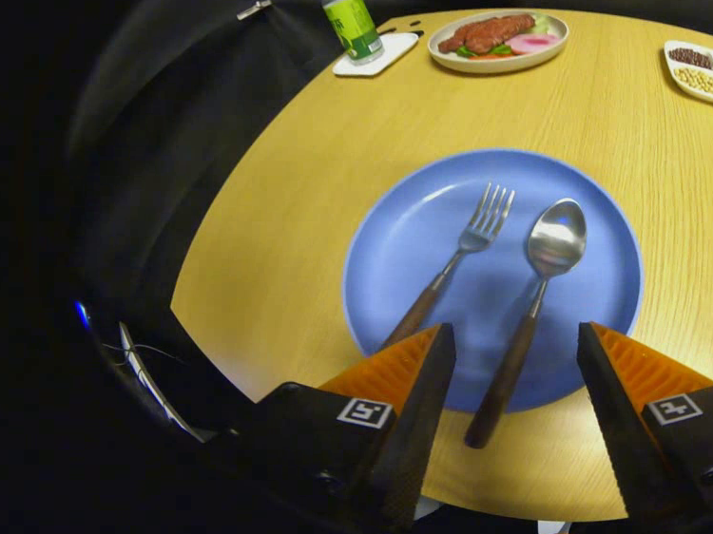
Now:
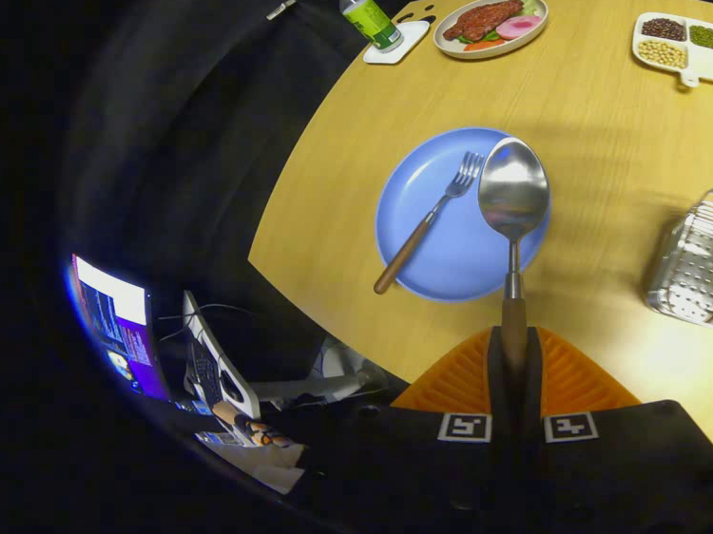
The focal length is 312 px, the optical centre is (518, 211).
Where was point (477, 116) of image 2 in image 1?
[496, 137]
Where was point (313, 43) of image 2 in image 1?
[275, 52]
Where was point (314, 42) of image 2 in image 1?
[276, 51]
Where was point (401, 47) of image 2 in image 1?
[382, 59]
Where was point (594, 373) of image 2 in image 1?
on the gripper
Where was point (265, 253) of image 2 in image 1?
[198, 302]
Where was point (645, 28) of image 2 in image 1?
[674, 55]
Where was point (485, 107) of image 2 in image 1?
[504, 127]
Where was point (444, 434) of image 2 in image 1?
on the gripper
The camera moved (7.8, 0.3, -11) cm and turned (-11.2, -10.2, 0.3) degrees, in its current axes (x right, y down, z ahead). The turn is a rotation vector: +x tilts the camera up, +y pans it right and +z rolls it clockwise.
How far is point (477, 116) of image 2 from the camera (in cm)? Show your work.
Same point in image 1: (496, 137)
Lens distortion: too large to triangulate
Estimated depth ≈ 37.4 cm
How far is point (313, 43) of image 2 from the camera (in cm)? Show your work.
Same point in image 1: (275, 52)
Lens distortion: too large to triangulate
Estimated depth ≈ 67.5 cm
